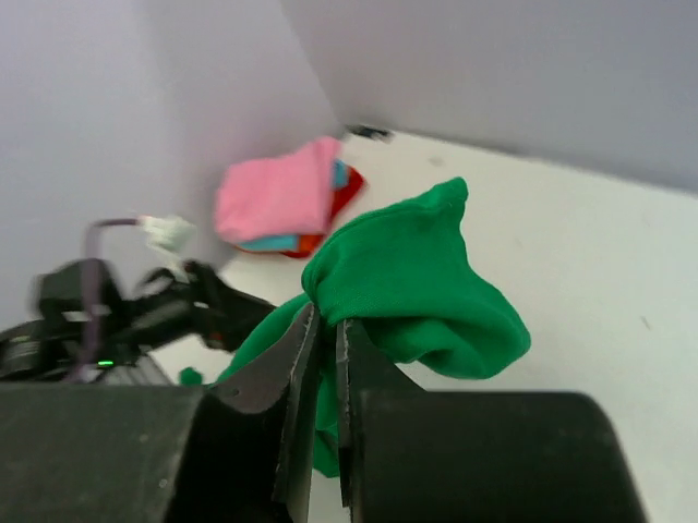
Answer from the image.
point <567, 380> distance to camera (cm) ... 52
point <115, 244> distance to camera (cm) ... 80
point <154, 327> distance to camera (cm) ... 45
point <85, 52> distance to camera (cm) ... 66
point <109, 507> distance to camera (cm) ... 3
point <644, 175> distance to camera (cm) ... 65
